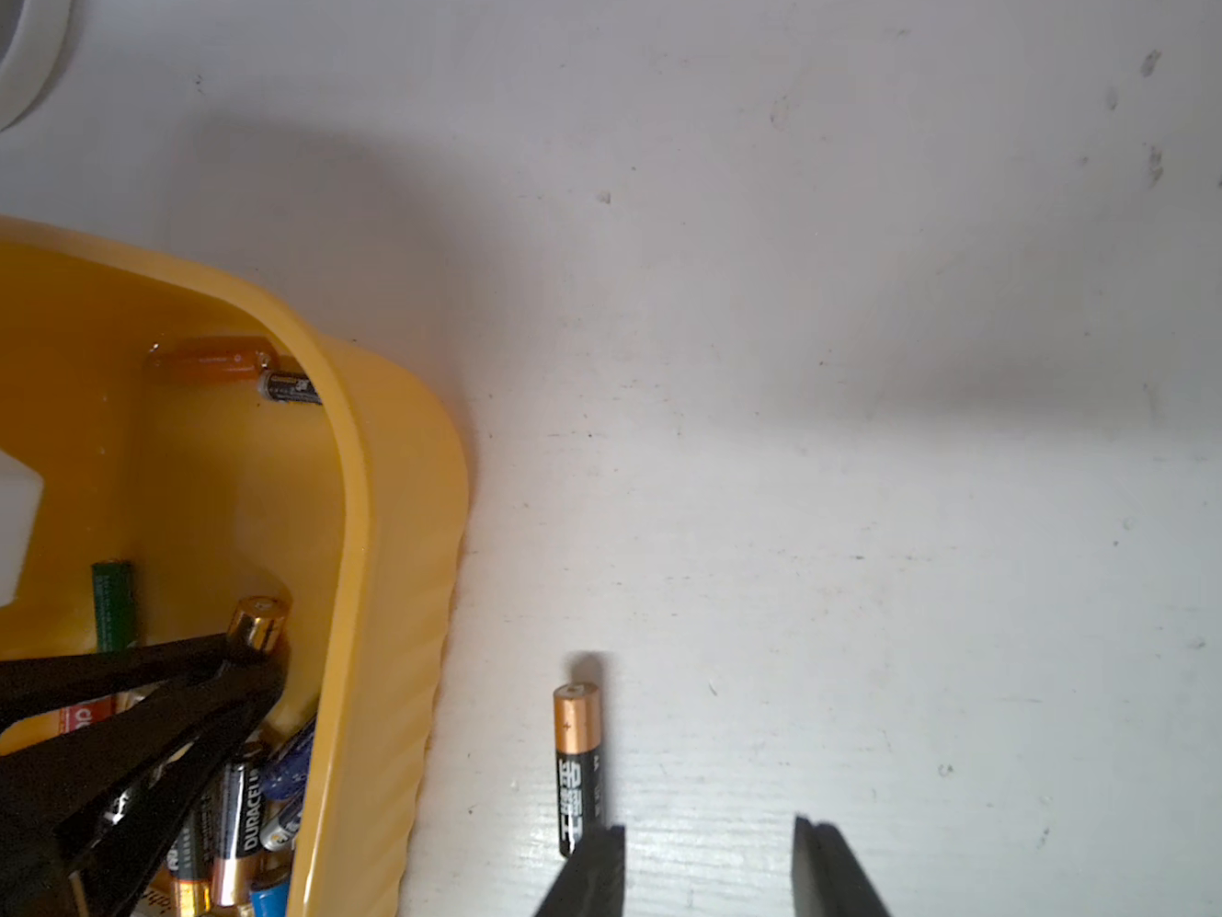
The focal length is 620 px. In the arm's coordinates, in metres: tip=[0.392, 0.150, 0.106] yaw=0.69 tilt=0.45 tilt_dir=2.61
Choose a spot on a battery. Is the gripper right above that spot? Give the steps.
Battery: at (575, 698)
Where the gripper would land: (752, 672)
Error right in the image ≈ -0.052 m
Error up in the image ≈ -0.006 m
Image right, in the arm's axes = (cos(yaw), sin(yaw)) = (cos(0.69), sin(0.69)) = (0.771, 0.637)
Image up, in the arm's axes = (-sin(yaw), cos(yaw)) = (-0.637, 0.771)
Move = error right × image right + error up × image up = -0.052 × (0.771, 0.637) + (-0.006) × (-0.637, 0.771) = (-0.036, -0.038) m
New position = tip + move = (0.392, 0.150) + (-0.036, -0.038) = (0.356, 0.112) m
Length of the move = √((-0.036)² + (-0.038)²) = 0.052 m
Lined up (within 0.02 m)? 0.052 ≥ 0.02, so no
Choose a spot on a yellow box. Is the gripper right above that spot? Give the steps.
Yellow box: at (170, 472)
Where the gripper would land: (752, 672)
Error right in the image ≈ -0.201 m
Error up in the image ≈ 0.054 m
Image right, in the arm's axes = (cos(yaw), sin(yaw)) = (cos(0.69), sin(0.69)) = (0.771, 0.637)
Image up, in the arm's axes = (-sin(yaw), cos(yaw)) = (-0.637, 0.771)
Move = error right × image right + error up × image up = -0.201 × (0.771, 0.637) + 0.054 × (-0.637, 0.771) = (-0.189, -0.086) m
New position = tip + move = (0.392, 0.150) + (-0.189, -0.086) = (0.203, 0.064) m
Length of the move = √((-0.189)² + (-0.086)²) = 0.208 m
Lined up (within 0.02 m)? 0.208 ≥ 0.02, so no
